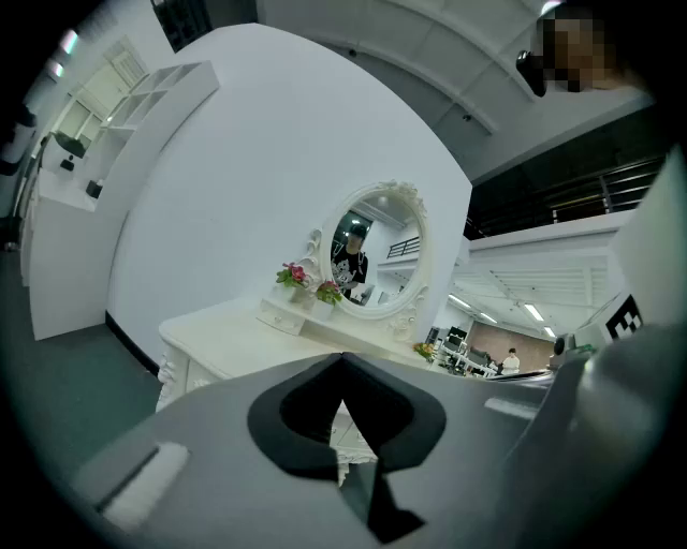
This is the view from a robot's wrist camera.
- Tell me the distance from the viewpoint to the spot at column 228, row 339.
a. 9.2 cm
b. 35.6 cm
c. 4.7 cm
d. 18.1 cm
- b
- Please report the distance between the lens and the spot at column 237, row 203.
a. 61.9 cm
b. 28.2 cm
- a
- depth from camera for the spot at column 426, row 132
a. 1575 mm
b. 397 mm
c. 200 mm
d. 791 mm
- d
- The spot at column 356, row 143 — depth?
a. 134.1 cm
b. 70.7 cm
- b
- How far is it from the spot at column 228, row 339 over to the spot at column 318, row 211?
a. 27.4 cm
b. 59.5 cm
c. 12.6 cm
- b
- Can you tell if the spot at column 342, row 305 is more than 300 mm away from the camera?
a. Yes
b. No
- a
